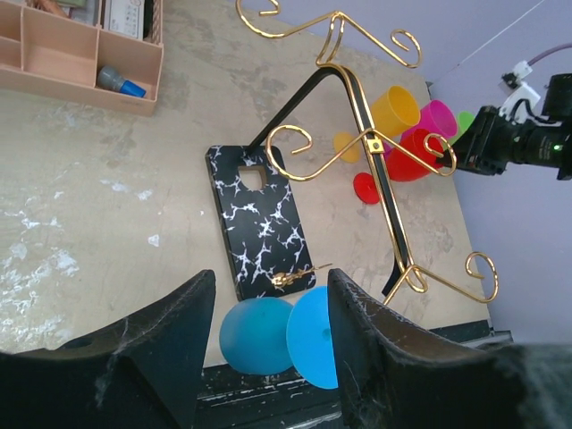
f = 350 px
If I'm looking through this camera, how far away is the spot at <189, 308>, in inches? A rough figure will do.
4 in.

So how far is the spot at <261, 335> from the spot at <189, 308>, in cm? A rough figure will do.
They're about 23 cm apart.

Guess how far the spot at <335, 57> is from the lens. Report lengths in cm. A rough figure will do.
I'd estimate 85 cm.

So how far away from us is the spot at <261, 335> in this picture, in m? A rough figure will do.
Close to 0.32 m.

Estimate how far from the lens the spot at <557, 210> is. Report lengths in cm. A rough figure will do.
76 cm or so.

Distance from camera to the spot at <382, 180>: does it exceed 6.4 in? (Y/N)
Y

